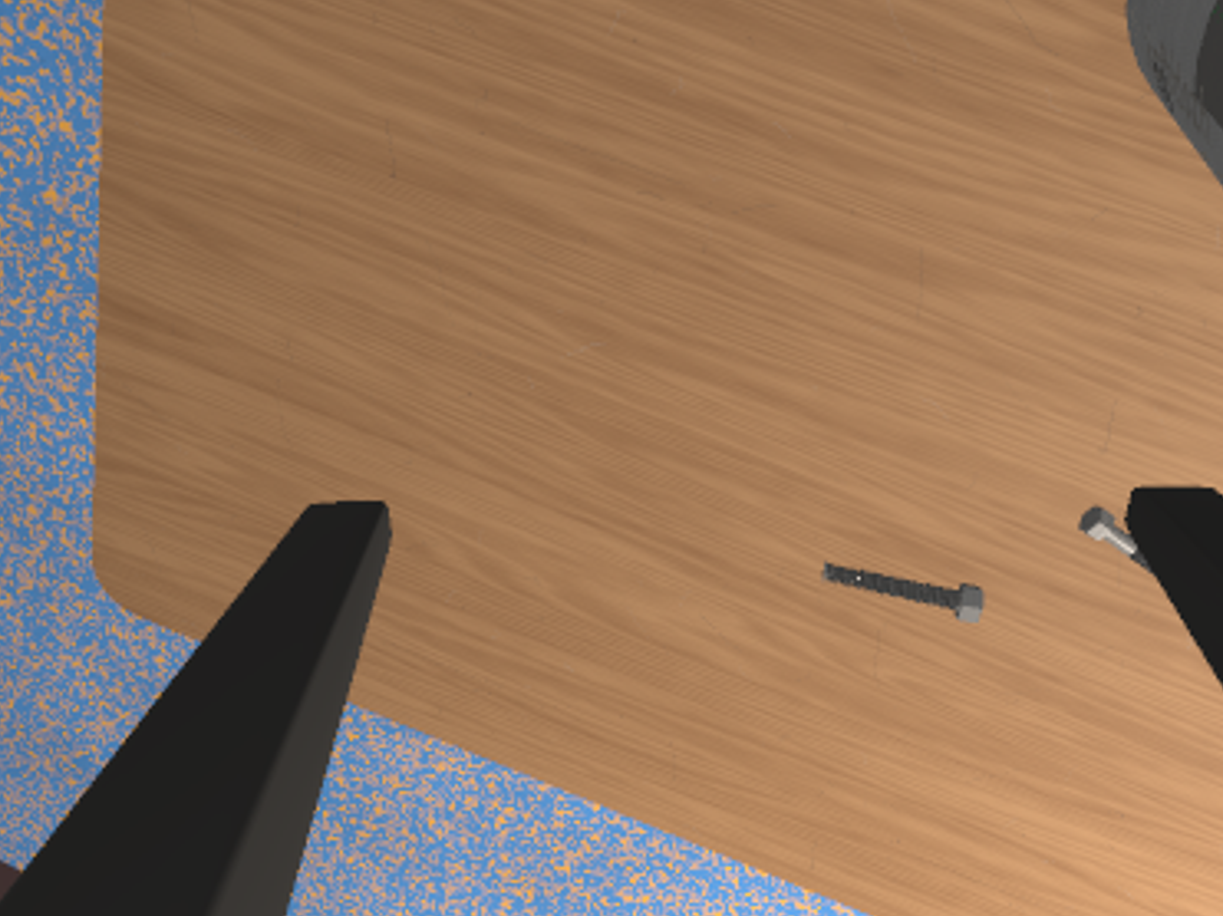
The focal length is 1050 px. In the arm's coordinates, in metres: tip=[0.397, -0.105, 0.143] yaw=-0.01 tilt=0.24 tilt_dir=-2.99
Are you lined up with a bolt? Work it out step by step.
Bolt: pixel (1105, 528)
Where the gripper would land: (844, 100)
Error right in the image ≈ 0.061 m
Error up in the image ≈ -0.086 m
Image right, in the arm's axes = (cos(yaw), sin(yaw)) = (cos(-0.01), sin(-0.01)) = (1.000, -0.010)
Image up, in the arm's axes = (-sin(yaw), cos(yaw)) = (0.010, 1.000)
Move = error right × image right + error up × image up = 0.061 × (1.000, -0.010) + (-0.086) × (0.010, 1.000) = (0.060, -0.087) m
New position = tip + move = (0.397, -0.105) + (0.060, -0.087) = (0.457, -0.192) m
Distance to move = √(0.060² + (-0.087)²) = 0.106 m
Lined up (within 0.02 m)? 0.106 ≥ 0.02, so no
